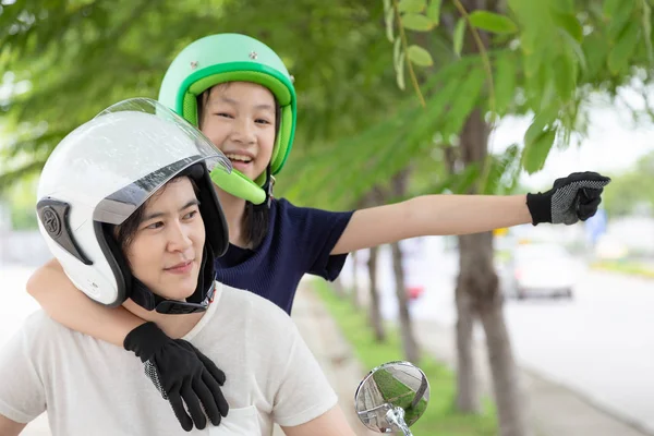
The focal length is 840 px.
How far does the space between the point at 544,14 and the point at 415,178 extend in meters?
14.5

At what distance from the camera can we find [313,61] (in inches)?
210

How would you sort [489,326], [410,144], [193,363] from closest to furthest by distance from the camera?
[193,363]
[410,144]
[489,326]

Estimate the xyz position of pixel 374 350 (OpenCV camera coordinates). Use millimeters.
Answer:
(903, 2522, 15992)

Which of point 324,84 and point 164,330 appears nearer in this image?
point 164,330

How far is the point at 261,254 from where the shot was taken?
2.73 m

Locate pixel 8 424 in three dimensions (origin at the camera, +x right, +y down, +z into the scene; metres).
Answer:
(-0.74, 0.48, 1.96)

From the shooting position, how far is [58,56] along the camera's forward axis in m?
4.90

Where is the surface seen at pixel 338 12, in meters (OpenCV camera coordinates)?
(0.08, -1.41, 5.78)

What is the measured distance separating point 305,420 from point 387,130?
223cm

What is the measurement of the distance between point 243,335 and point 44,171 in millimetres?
604

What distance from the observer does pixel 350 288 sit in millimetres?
34062

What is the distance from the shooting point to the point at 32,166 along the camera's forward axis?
17.2 ft

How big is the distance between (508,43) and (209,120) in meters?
2.47

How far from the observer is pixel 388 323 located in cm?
2286

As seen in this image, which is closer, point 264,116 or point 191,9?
point 264,116

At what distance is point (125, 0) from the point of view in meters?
4.57

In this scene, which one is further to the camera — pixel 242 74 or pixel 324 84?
pixel 324 84

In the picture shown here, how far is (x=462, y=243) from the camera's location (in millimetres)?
7055

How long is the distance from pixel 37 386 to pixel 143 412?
25cm

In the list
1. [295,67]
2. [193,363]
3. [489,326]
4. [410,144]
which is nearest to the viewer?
[193,363]

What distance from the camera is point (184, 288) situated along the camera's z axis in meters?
1.93

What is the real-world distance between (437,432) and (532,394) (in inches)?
97.2
